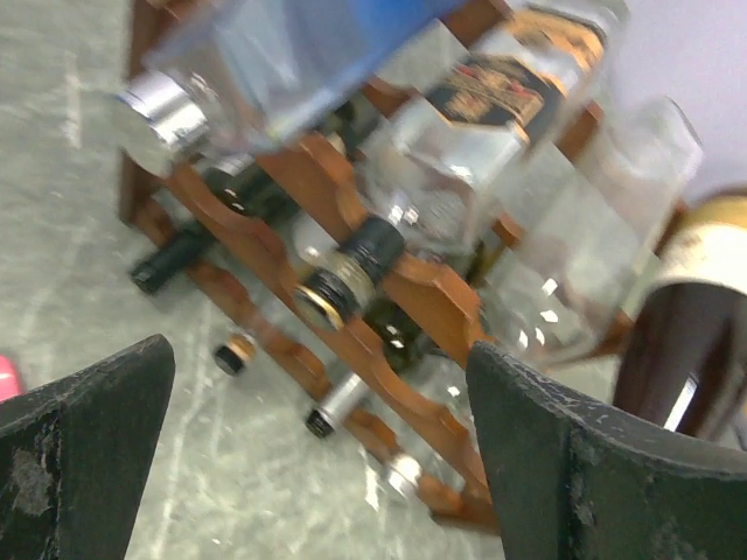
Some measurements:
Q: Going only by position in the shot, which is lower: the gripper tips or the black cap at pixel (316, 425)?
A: the black cap at pixel (316, 425)
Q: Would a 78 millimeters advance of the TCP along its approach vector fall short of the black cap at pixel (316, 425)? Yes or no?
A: yes
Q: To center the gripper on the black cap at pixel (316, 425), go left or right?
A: left
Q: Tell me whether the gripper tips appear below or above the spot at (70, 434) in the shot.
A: above
